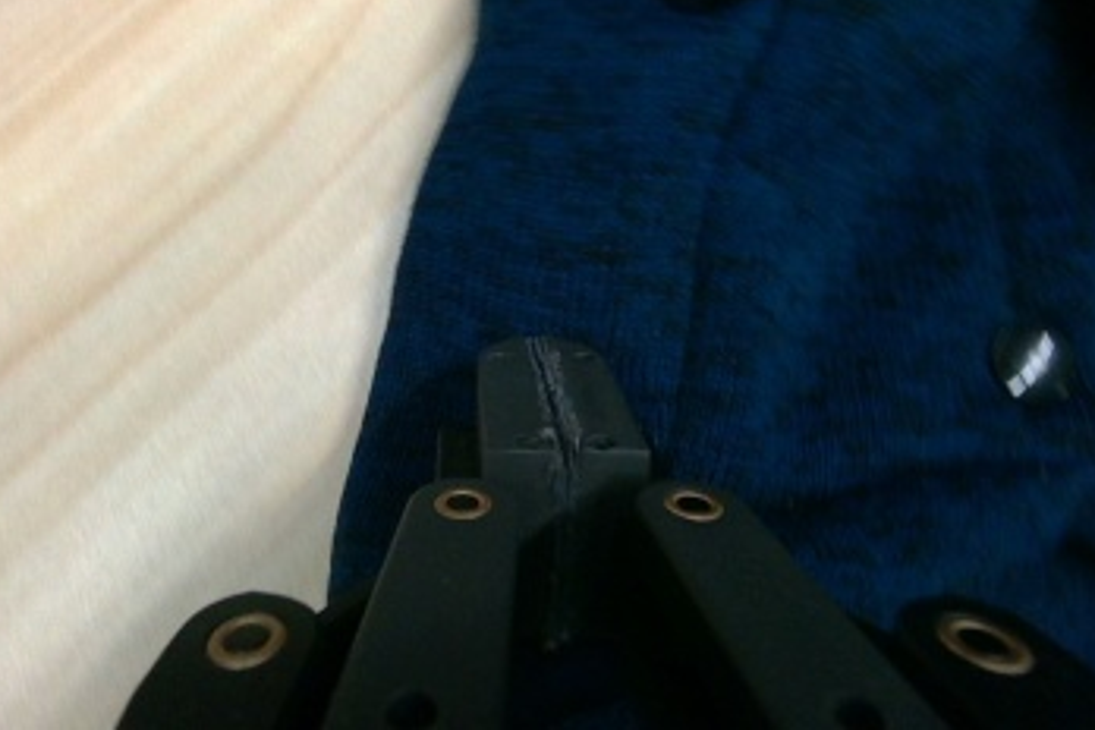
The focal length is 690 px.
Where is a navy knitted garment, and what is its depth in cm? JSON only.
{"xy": [781, 184], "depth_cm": 11.4}
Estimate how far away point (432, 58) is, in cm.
13.9
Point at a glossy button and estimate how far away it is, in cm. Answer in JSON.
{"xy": [1033, 357], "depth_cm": 10.7}
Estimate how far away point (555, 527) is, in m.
0.078
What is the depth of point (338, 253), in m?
0.125
